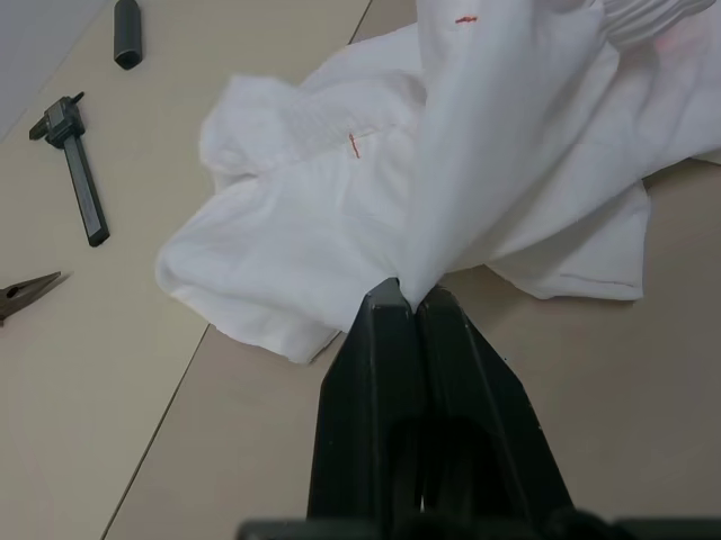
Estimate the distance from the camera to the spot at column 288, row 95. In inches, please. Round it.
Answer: It's about 8 inches away.
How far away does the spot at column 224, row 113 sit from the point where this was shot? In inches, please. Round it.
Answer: The depth is 9 inches.
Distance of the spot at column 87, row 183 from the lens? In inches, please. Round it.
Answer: It's 15 inches away.
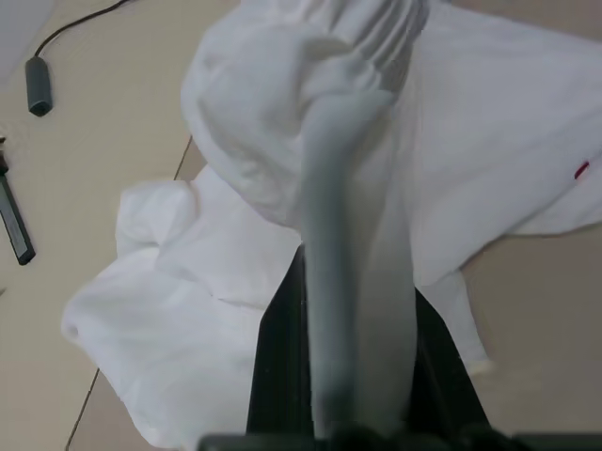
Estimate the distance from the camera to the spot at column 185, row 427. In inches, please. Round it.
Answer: It's about 8 inches away.
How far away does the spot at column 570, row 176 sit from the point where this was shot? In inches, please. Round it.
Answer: The depth is 8 inches.
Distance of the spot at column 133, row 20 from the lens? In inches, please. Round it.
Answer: It's 19 inches away.
